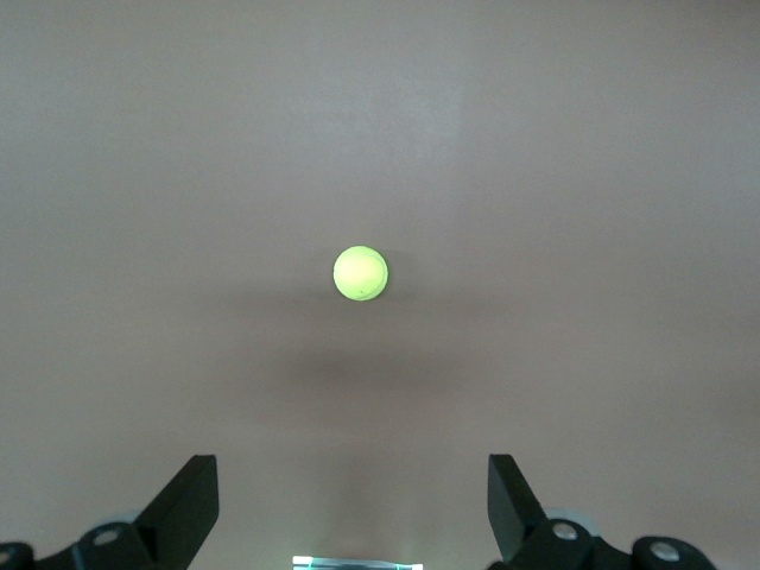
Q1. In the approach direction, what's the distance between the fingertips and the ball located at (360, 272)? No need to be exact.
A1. Roughly 0.38 metres

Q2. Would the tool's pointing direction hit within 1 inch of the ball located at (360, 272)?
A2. No

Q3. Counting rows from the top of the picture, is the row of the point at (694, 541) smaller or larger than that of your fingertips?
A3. Larger

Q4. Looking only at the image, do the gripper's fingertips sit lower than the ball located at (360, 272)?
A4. Yes

